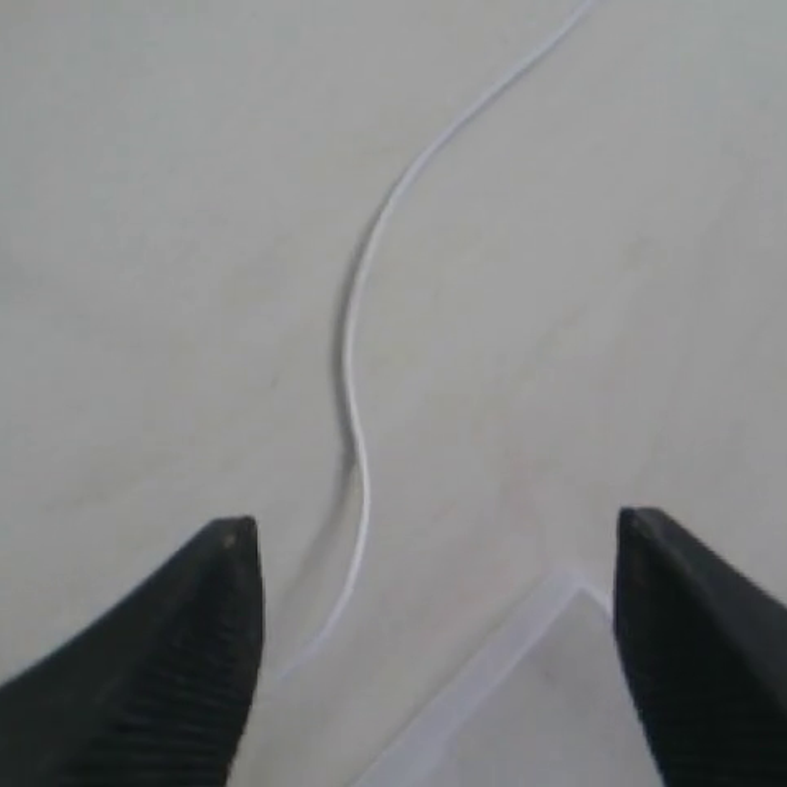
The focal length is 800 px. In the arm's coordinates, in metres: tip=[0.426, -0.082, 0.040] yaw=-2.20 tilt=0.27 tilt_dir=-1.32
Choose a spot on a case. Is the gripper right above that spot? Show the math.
Case: at (553, 656)
Spot straight below the gripper: (393, 471)
Gap right in the picture ≈ 0.035 m
Gap up in the picture ≈ -0.044 m
Picture right, in the arm's axes = (cos(yaw), sin(yaw)) = (cos(-2.20), sin(-2.20)) = (-0.589, -0.808)
Picture up, in the arm's axes = (-sin(yaw), cos(yaw)) = (0.808, -0.589)
Move = gap right · picture right + gap up · picture up = 0.035 · (-0.589, -0.808) + (-0.044) · (0.808, -0.589) = (-0.056, -0.002) m
New position = tip + move = (0.426, -0.082) + (-0.056, -0.002) = (0.370, -0.084) m
Length of the move = √((-0.056)² + (-0.002)²) = 0.056 m
Lined up (within 0.02 m)? 0.056 ≥ 0.02, so no
